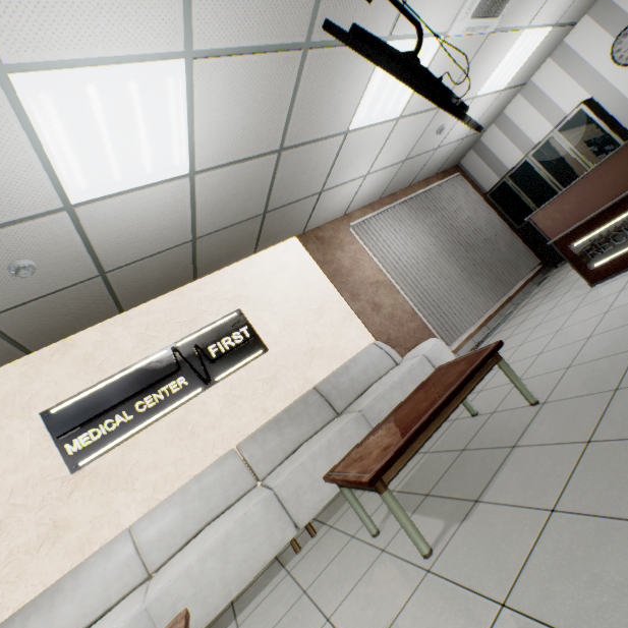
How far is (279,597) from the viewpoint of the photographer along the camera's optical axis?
254cm

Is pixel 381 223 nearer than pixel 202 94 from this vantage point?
No

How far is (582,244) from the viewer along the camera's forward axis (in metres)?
3.96

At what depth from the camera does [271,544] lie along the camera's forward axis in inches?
115

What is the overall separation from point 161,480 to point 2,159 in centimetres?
323

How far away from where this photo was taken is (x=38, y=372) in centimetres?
370

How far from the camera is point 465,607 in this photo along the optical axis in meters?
1.41

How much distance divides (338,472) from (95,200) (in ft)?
9.17

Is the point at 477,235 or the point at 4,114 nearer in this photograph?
the point at 4,114

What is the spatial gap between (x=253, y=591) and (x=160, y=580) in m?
0.81

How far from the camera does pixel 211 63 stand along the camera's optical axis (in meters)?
2.22

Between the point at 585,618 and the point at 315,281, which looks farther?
the point at 315,281

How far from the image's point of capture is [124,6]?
66.8 inches

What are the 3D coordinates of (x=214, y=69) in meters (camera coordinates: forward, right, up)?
(2.27, -0.70, 1.71)

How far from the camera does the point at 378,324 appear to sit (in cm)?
531

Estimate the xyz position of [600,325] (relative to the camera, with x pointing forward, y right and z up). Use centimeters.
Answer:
(299, 265, -10)

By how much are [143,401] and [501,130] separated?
8.44 meters

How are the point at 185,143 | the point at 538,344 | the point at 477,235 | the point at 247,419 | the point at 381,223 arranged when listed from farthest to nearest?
the point at 477,235
the point at 381,223
the point at 247,419
the point at 538,344
the point at 185,143

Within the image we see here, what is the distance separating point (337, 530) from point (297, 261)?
12.3 feet

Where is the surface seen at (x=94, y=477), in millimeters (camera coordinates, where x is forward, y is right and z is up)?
(3471, -2305, -1716)

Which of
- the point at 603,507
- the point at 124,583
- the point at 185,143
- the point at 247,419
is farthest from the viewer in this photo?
the point at 247,419

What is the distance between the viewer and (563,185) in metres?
6.13

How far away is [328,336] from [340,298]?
719mm
